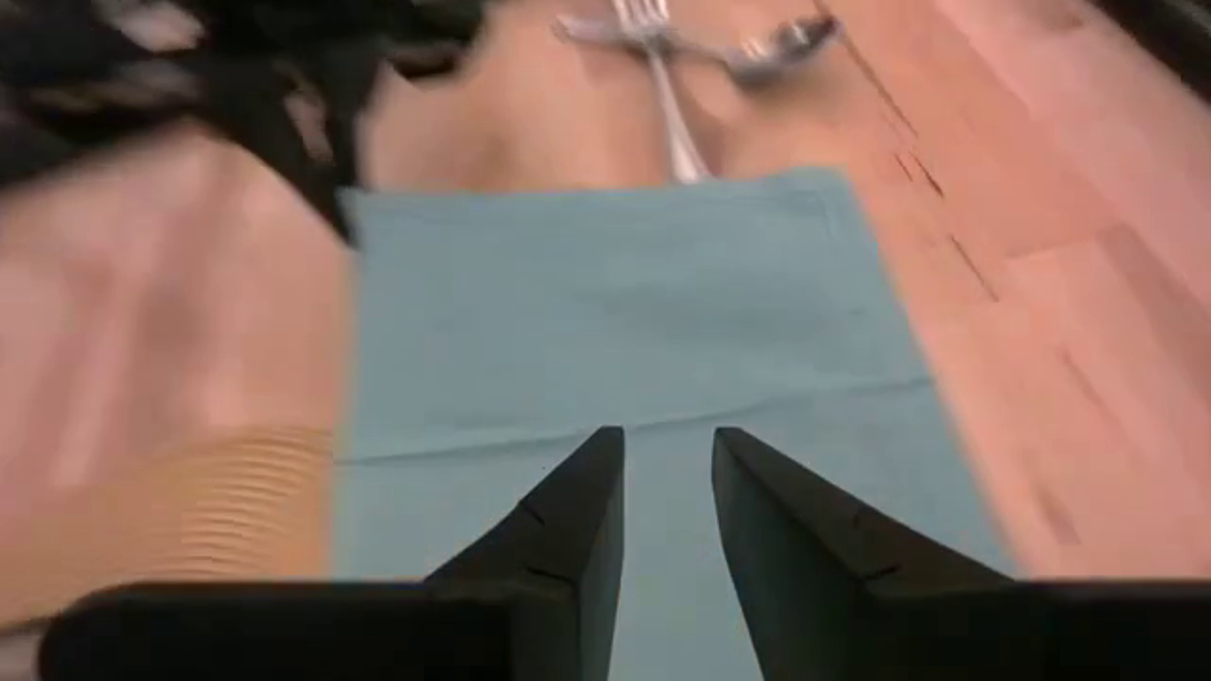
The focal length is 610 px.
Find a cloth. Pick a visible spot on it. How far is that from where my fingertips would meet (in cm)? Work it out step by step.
Where the fingertips would meet: at (669, 450), depth ~ 10.9 cm
Cloth: at (678, 311), depth ~ 25.5 cm
Ahead = object depth - fingertip depth = 25.5 - 10.9 = 14.6 cm
Right of the fingertips ~ 1.8 cm
Down from the fingertips ~ -3.3 cm
Distance = sqrt(ahead**2 + right**2 + down**2) = sqrt(14.6**2 + 1.8**2 + (-3.3)**2) = 15.1 cm
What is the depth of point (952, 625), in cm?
4.4
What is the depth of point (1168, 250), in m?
0.213
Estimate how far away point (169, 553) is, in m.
0.261
